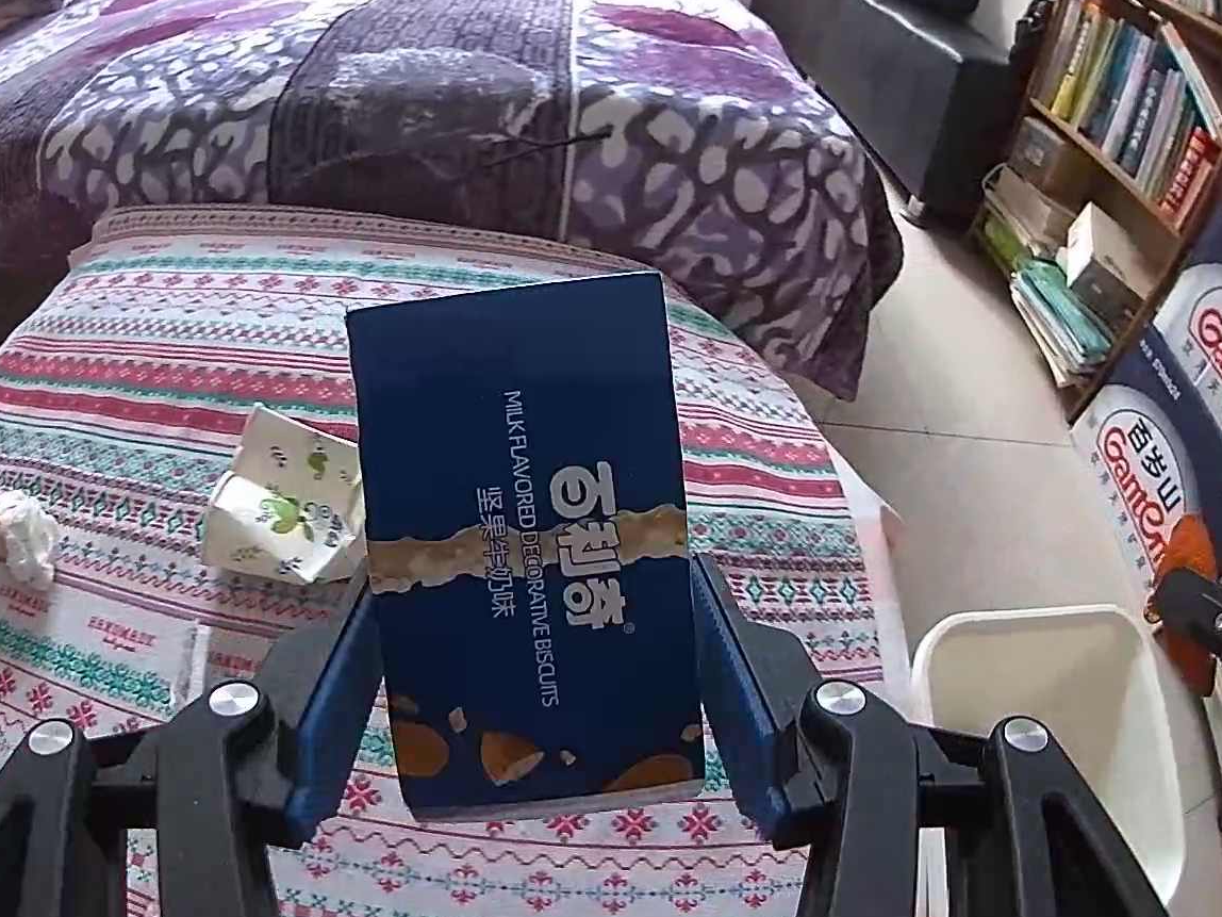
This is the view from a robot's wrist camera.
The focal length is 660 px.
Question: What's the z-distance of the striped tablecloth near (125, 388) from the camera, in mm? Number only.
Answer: 353

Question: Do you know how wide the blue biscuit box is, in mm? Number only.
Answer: 52

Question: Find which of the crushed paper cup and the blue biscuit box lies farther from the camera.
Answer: crushed paper cup

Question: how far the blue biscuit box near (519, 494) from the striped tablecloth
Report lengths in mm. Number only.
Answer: 359

